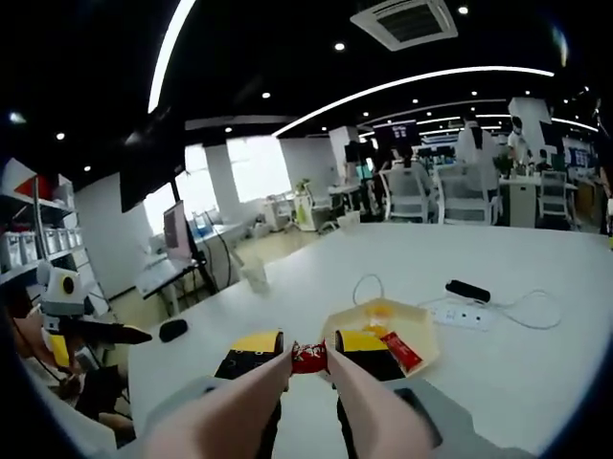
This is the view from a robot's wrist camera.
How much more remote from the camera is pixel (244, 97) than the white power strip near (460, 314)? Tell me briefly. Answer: Around 270.3 centimetres, I think.
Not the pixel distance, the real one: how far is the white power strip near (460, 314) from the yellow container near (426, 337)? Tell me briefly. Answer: Just about 10.5 centimetres.
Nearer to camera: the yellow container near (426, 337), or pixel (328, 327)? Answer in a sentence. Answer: The yellow container near (426, 337) is nearer the lens.
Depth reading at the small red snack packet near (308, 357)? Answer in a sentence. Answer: The depth is 10.0 centimetres.
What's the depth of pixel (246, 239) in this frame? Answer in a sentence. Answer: It's 474.5 centimetres away.
